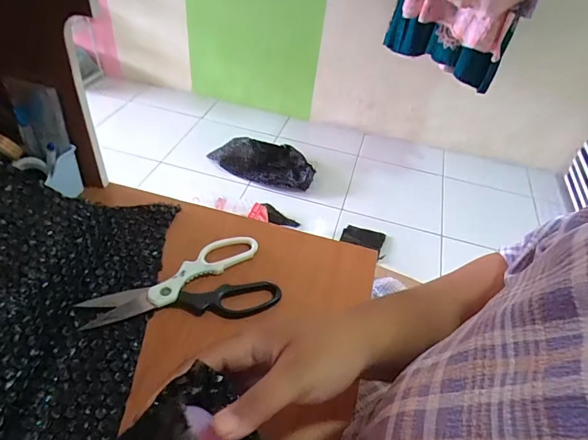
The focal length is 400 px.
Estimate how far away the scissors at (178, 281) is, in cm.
41.7
